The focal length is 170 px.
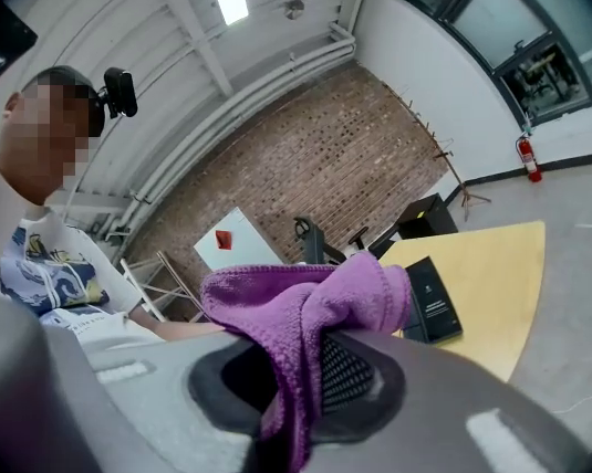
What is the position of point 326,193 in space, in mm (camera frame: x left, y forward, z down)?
(-348, 1835, -482)

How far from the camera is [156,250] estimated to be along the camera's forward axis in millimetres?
1873

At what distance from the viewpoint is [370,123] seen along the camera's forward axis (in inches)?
69.18

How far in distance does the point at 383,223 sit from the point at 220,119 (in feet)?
7.205

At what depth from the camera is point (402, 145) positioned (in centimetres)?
177.1

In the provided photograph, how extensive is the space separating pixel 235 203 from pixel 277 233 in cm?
60.0

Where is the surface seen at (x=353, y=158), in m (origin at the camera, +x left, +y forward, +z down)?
(-0.669, 1.797, -0.916)

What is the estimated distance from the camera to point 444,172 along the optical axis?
5.879 ft

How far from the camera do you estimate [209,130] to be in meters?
1.536

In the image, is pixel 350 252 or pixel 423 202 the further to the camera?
pixel 350 252

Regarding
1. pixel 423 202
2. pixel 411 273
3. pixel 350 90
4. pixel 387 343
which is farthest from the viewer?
pixel 350 90

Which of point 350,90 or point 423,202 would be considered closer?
point 423,202

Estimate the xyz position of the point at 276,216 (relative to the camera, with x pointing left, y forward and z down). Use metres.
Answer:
(0.223, 1.859, -0.231)

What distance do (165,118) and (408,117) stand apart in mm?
2973

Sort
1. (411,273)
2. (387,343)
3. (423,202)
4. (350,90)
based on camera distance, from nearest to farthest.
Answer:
(387,343) → (411,273) → (423,202) → (350,90)

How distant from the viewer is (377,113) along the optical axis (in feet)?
5.719

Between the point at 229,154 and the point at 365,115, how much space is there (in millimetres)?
1752

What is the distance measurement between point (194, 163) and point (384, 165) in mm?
2325

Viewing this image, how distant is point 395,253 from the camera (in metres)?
0.672

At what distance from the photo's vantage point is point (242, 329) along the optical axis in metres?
0.075

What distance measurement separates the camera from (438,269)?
0.407m

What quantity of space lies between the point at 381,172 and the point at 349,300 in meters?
2.140

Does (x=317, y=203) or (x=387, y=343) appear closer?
(x=387, y=343)
